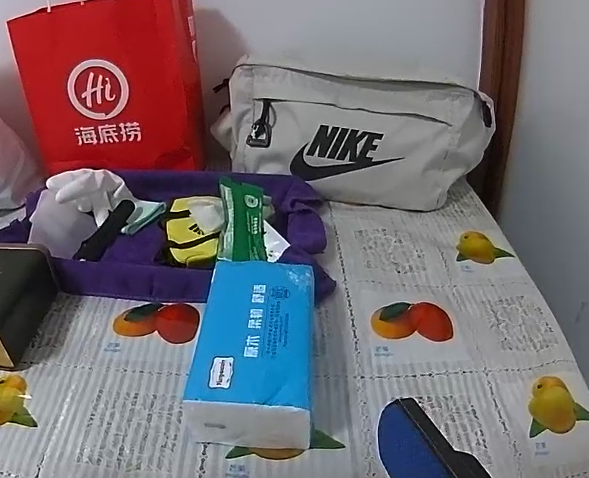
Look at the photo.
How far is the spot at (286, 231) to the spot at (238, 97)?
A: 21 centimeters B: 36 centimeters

A

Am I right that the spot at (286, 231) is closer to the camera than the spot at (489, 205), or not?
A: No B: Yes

B

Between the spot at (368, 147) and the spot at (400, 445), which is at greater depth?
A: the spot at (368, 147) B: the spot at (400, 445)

A

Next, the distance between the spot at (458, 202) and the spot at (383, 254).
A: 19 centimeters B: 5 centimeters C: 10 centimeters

A

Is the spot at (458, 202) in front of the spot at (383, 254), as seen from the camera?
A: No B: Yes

A

